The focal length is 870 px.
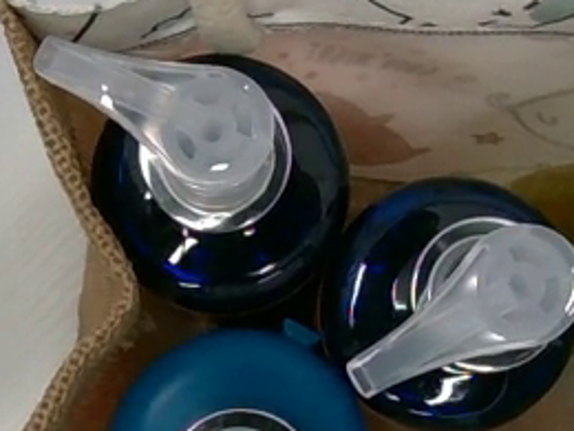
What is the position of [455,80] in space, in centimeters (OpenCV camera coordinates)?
(4.1, -3.2, 21.9)

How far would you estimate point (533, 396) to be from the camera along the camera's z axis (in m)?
0.176

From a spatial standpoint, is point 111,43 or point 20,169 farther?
point 20,169

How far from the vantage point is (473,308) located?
137mm

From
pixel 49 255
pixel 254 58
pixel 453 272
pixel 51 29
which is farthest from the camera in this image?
pixel 49 255

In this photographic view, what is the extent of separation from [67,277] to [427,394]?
181mm

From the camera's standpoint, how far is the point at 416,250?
0.557 feet

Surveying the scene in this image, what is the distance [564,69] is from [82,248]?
0.179 metres

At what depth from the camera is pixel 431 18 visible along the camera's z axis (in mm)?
188

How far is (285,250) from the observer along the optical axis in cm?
17.1

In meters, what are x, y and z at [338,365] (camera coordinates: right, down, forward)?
(0.011, 0.032, 0.180)

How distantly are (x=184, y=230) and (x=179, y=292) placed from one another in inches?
0.61

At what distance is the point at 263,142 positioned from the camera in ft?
0.460

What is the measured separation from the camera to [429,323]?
138mm

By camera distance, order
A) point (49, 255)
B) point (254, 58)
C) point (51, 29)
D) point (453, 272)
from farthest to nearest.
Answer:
point (49, 255) > point (254, 58) > point (51, 29) > point (453, 272)

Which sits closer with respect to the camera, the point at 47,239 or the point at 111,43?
the point at 111,43

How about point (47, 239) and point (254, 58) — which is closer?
point (254, 58)

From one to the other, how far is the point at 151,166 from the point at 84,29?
1.30 inches

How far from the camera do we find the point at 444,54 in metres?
0.204

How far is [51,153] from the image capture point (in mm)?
166

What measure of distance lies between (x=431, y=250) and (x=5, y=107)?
216 mm

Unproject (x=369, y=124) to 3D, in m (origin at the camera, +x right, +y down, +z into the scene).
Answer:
(0.023, -0.025, 0.252)

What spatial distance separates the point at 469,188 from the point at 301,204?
0.119 feet
